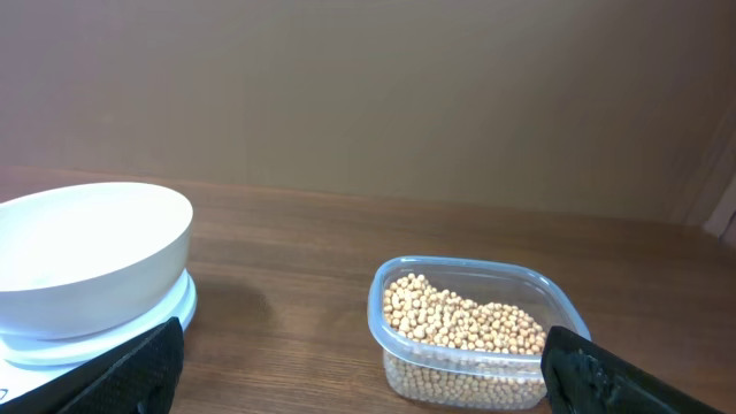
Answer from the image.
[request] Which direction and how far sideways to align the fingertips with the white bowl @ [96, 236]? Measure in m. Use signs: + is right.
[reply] -0.265
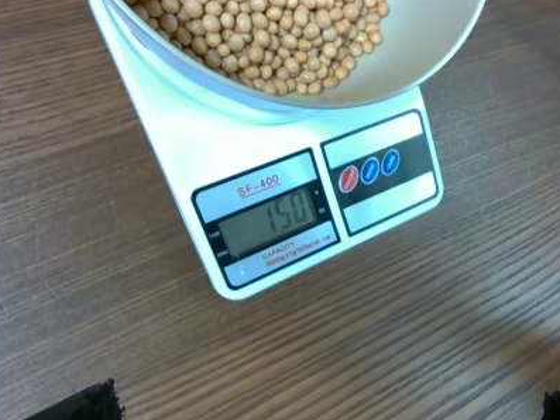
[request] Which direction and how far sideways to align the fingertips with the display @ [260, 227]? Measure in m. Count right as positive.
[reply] -0.043
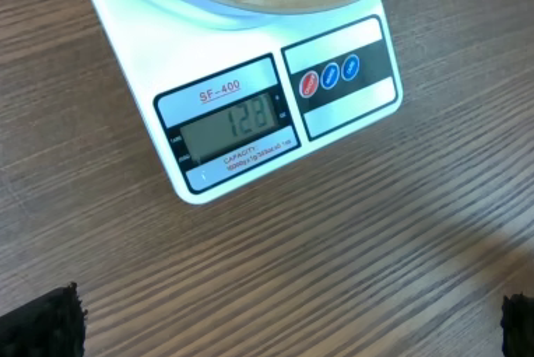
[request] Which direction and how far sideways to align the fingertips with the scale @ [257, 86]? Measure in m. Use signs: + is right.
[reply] -0.025
